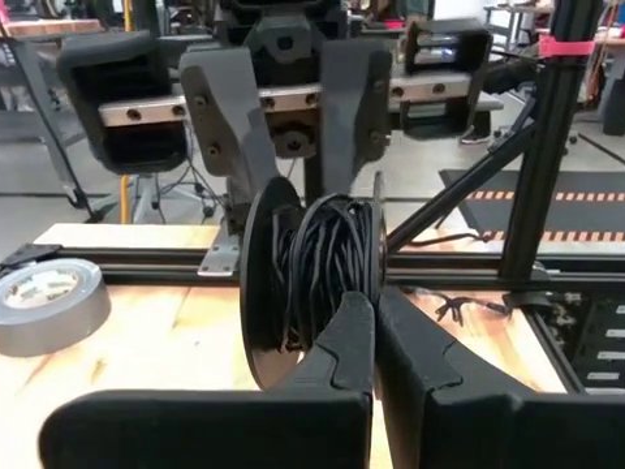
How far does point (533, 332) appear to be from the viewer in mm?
534

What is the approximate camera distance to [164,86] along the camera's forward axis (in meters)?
0.186

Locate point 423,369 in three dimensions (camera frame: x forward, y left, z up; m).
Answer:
(0.064, -0.017, -0.021)

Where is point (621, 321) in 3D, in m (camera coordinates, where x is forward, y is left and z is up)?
(0.608, -0.466, -0.131)

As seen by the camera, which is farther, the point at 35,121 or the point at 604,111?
the point at 604,111

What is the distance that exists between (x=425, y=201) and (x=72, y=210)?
7.088ft

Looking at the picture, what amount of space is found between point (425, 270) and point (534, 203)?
179mm

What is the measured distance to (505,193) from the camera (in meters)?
2.630

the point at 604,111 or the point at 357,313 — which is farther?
the point at 604,111

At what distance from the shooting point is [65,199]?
2717 millimetres

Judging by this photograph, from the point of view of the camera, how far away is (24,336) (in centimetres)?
50.8

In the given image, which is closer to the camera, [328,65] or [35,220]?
[328,65]

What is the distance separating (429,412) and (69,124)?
3.167m

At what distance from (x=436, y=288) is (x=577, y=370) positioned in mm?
287

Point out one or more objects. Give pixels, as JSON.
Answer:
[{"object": "cords", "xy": [327, 261]}]

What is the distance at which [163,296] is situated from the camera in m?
0.619

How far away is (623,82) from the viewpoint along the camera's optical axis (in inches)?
136.68

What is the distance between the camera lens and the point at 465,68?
0.180 m
